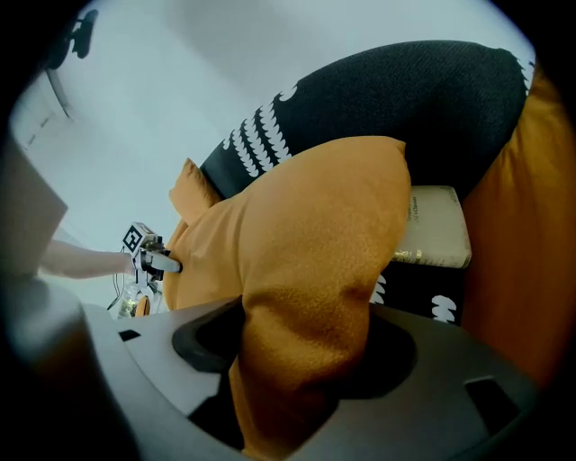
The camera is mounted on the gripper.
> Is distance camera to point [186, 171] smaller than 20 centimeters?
No
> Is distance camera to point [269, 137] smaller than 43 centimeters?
Yes
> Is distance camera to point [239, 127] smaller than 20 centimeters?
No
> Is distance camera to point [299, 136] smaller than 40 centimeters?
Yes
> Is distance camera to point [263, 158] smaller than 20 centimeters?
No
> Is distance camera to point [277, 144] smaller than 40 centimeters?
Yes
